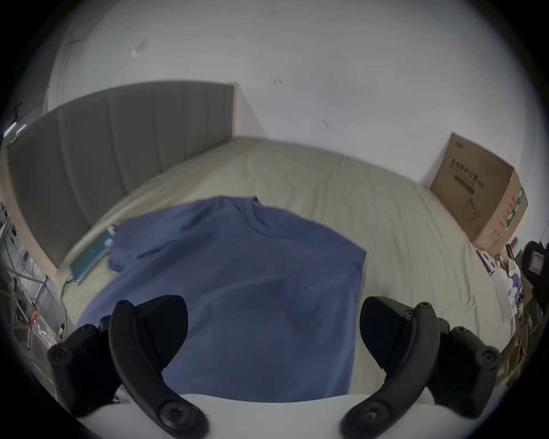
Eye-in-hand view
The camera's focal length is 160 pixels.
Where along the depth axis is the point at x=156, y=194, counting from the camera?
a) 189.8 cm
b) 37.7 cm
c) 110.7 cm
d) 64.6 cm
b

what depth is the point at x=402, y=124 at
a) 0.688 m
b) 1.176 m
a

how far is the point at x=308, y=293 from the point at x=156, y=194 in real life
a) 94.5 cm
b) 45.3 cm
b

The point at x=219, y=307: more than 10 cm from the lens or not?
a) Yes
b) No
a

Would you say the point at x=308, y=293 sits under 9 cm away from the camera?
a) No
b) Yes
a

